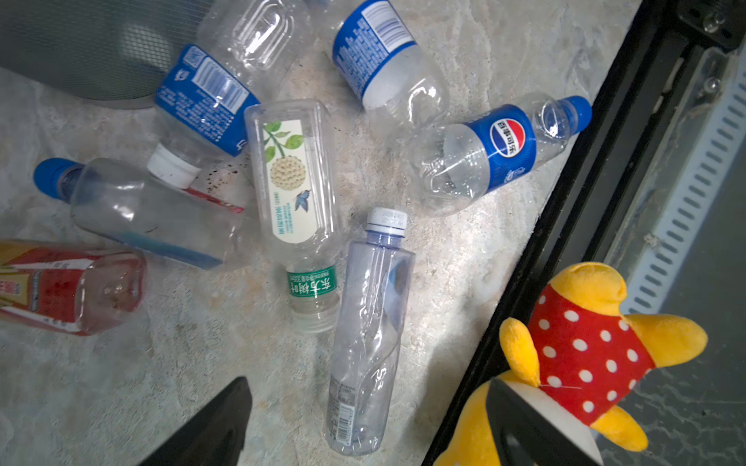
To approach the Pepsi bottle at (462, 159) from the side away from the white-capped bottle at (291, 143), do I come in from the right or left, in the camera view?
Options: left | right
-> right
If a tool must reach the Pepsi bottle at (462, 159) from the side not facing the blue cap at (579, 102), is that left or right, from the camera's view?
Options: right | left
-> left
